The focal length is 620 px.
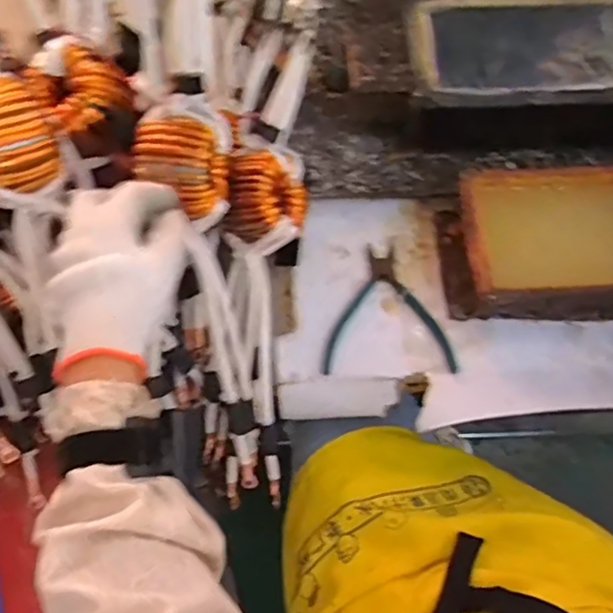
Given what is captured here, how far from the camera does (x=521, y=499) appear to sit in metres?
0.599

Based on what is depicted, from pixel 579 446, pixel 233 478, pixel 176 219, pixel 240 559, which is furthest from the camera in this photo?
pixel 579 446

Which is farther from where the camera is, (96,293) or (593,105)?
(593,105)

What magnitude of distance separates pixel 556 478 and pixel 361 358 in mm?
1090

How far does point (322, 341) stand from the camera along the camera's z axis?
0.617 meters

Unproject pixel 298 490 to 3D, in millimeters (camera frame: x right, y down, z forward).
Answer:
(-8, 188, 618)

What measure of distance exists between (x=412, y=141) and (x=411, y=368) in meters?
0.256

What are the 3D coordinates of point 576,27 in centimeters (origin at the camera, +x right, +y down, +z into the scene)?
(27.9, -28.5, 65.5)

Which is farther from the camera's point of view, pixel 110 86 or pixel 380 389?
pixel 380 389

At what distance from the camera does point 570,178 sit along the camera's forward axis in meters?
0.612

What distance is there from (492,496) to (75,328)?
430 millimetres

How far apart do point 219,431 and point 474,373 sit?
0.829 feet

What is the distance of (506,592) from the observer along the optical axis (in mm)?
463

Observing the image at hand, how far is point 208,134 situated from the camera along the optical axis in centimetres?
48.6

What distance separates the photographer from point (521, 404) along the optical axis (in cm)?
57.3

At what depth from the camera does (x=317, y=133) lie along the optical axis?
71.5 centimetres

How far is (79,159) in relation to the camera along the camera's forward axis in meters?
0.525

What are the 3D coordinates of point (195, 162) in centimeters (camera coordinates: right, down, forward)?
(-8.5, -10.9, 48.9)

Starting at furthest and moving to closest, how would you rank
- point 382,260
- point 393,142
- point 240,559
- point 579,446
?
point 579,446 > point 240,559 > point 393,142 > point 382,260

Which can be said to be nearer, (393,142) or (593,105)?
(593,105)

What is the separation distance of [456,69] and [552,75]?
0.311 feet

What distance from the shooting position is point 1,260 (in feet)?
1.695

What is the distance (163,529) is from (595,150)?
607mm
